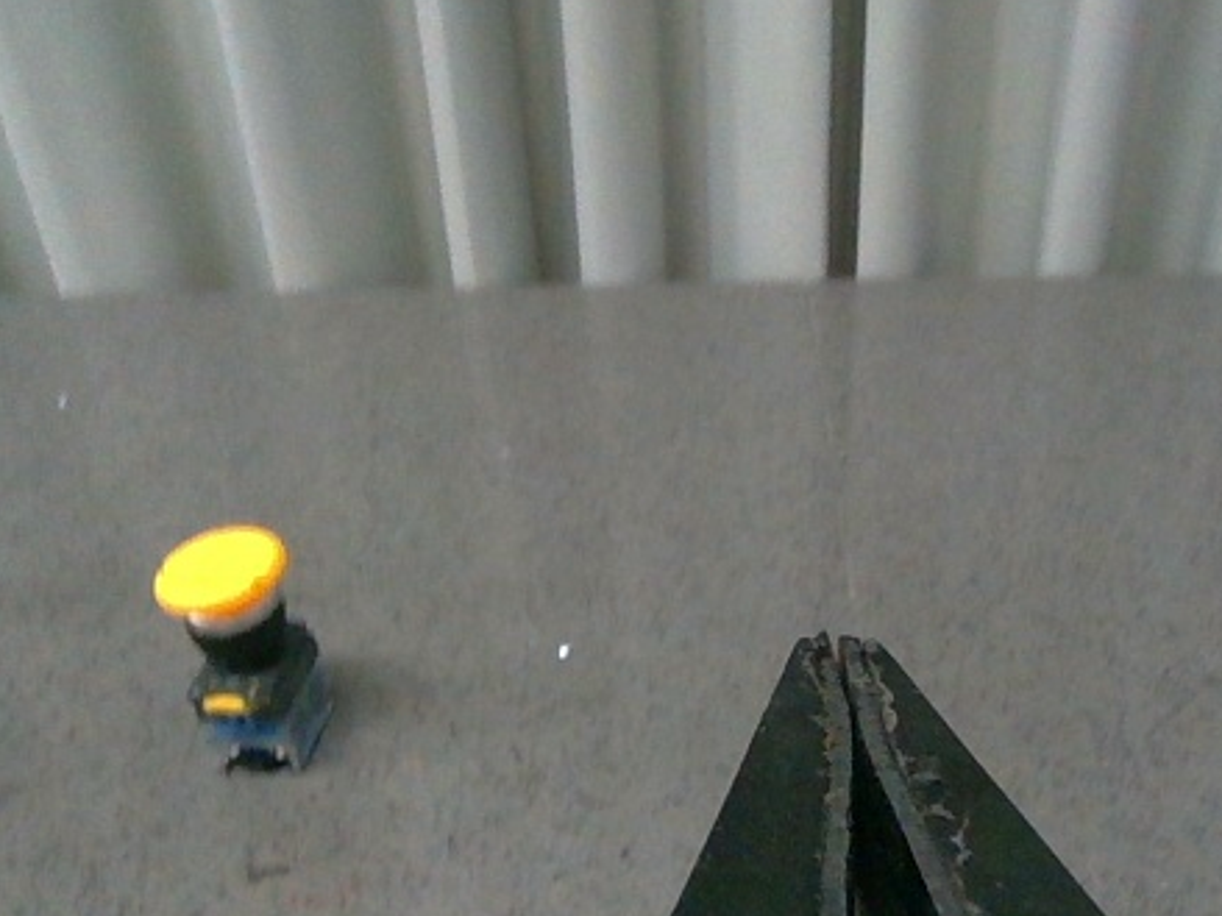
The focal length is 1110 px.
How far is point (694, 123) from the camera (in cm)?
69.5
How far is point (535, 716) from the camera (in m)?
0.385
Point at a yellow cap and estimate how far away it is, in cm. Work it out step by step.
Pixel: (226, 569)
Opposite edges: (157, 570), (285, 570)
Apparent size = 285 - 157 = 128 px
Physical size ≈ 3.8 cm
Distance = focal length × physical size / apparent size = 1110 × 3.8 / 128 = 33.0 cm
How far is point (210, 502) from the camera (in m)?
0.503
